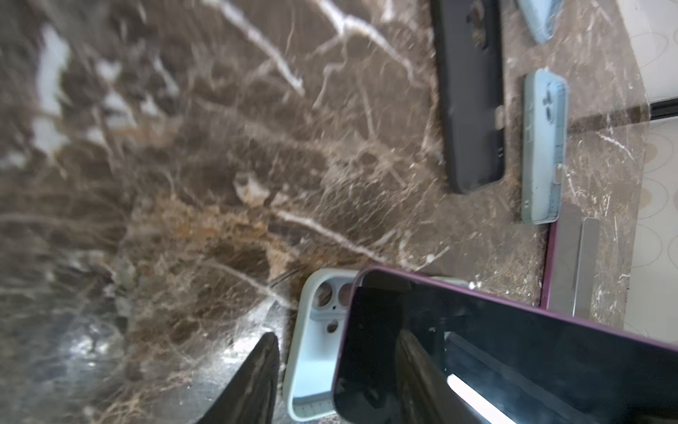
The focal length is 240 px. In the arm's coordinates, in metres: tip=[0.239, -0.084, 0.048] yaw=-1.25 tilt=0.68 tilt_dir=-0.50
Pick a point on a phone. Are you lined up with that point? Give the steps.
Phone: pixel (514, 352)
Where the gripper would land, going straight down: (297, 312)
Error right in the picture ≈ 0.070 m
Error up in the picture ≈ -0.006 m
Picture right, in the arm's axes = (cos(yaw), sin(yaw)) = (cos(-1.25), sin(-1.25)) = (0.315, -0.949)
Picture up, in the arm's axes = (-sin(yaw), cos(yaw)) = (0.949, 0.315)
Move = error right * picture right + error up * picture up = 0.070 * (0.315, -0.949) + (-0.006) * (0.949, 0.315) = (0.016, -0.068) m
Target = tip + move = (0.239, -0.084) + (0.016, -0.068) = (0.255, -0.152) m
Distance to move = sqrt(0.016^2 + (-0.068)^2) = 0.070 m
Lined up (within 0.02 m)? 0.070 >= 0.02, so no
